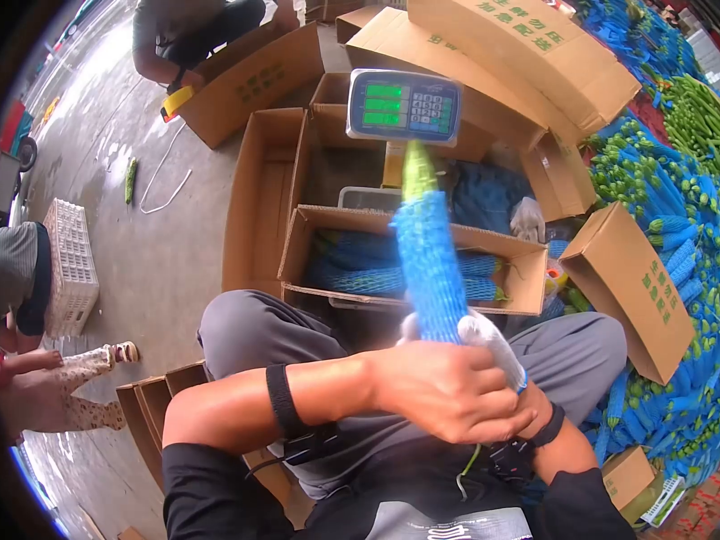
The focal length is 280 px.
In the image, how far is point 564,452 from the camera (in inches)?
9.06

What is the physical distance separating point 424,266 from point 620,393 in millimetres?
896

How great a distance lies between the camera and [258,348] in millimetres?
277

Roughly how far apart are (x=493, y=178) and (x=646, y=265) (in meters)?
0.566

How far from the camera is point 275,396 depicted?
226 mm

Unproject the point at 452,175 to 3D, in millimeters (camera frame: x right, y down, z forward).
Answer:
(291, -307, 813)

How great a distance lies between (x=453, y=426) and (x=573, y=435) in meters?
0.233

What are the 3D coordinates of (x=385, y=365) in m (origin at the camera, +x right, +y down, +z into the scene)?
(0.022, 0.085, 0.235)

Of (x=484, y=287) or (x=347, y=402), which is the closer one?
(x=347, y=402)

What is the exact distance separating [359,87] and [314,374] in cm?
54.1

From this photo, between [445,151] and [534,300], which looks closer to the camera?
[534,300]

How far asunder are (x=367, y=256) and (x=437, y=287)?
374 mm

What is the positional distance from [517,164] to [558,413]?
828mm

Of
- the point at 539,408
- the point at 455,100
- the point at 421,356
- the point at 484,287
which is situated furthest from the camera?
the point at 484,287

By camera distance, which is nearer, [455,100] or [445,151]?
[455,100]

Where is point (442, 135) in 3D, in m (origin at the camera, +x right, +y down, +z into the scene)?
(0.168, -0.289, 0.520)

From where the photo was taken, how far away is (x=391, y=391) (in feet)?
0.744

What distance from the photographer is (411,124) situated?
0.517 meters

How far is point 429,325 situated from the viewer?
266 mm

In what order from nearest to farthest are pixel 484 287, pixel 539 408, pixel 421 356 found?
pixel 421 356, pixel 539 408, pixel 484 287

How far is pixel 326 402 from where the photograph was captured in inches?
8.99

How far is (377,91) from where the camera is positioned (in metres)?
0.491

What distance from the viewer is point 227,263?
2.041 feet
